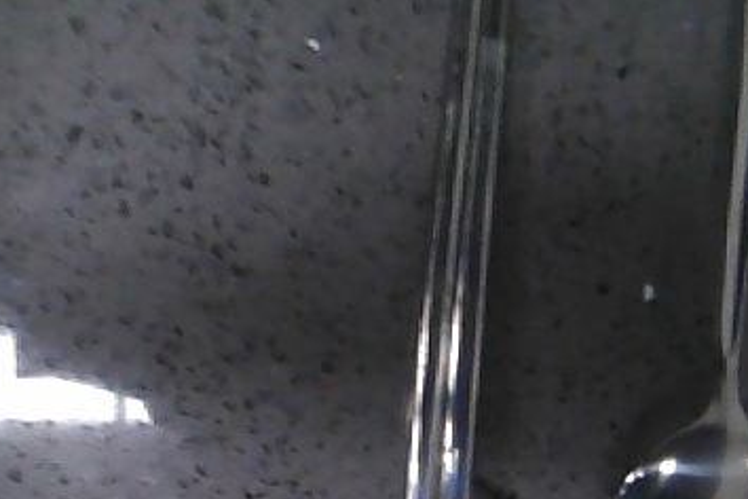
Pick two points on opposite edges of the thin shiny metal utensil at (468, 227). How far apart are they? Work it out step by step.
Real span: about 1.0 cm
Edge pixels: (434, 224), (489, 229)
Apparent span = sqrt((489 - 434)^2 + (229 - 224)^2) = 55 px
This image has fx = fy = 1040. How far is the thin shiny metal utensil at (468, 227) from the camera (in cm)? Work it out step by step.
Depth = focal length * real span / apparent span = 1040 * 1.0 / 55 = 18.9 cm
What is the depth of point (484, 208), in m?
0.195
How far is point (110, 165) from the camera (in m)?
0.189
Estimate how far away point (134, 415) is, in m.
0.197
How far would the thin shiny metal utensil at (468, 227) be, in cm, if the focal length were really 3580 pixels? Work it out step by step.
Depth = focal length * real span / apparent span = 3580 * 1.0 / 55 = 65.1 cm
